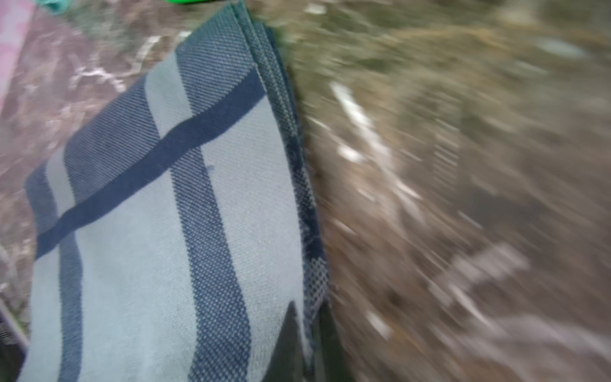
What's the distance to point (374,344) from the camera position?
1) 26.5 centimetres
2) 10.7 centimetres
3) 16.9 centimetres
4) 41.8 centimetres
2
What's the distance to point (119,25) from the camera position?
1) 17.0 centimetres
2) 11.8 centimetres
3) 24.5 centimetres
3
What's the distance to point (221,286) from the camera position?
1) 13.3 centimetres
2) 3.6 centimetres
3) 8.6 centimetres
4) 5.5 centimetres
1
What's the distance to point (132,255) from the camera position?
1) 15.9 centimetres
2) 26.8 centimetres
1
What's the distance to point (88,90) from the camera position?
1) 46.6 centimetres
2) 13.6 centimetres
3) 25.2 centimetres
3
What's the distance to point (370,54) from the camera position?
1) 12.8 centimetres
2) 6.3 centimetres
1
